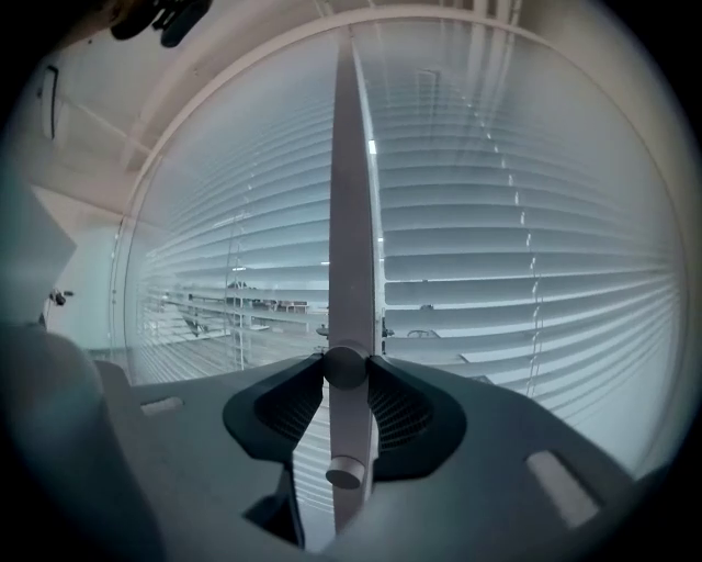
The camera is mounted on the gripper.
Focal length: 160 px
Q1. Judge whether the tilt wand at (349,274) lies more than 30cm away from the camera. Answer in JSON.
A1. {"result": false}

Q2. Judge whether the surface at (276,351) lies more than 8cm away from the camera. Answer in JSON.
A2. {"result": true}

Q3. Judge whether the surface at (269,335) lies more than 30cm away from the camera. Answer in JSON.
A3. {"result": false}

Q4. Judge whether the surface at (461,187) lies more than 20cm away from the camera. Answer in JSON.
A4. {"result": false}

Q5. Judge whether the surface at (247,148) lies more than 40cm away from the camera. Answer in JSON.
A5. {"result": false}

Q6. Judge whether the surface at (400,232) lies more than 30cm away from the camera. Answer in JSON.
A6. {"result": false}

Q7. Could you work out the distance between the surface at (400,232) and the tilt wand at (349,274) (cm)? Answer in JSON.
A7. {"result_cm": 6.8}

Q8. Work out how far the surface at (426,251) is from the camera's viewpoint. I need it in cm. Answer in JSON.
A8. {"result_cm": 13.7}

